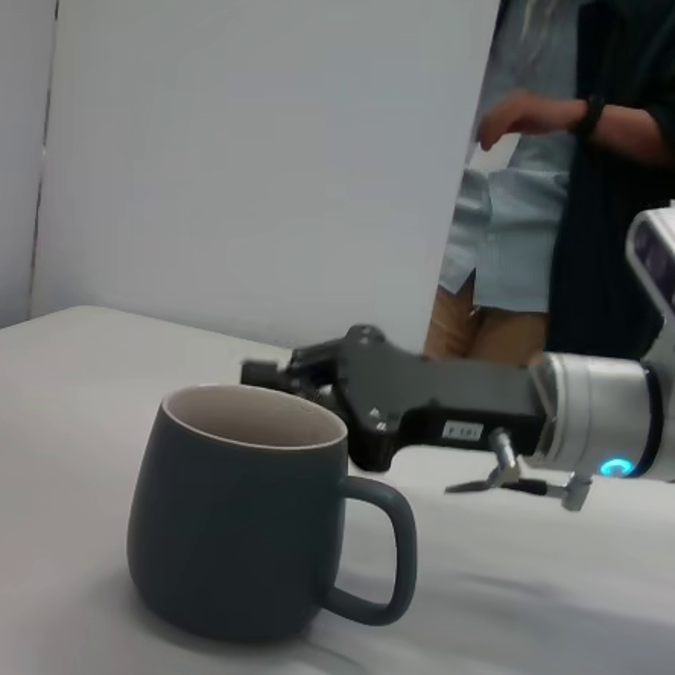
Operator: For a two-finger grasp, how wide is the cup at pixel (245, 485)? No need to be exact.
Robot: 12 cm
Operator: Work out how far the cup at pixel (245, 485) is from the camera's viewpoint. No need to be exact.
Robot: 37 cm
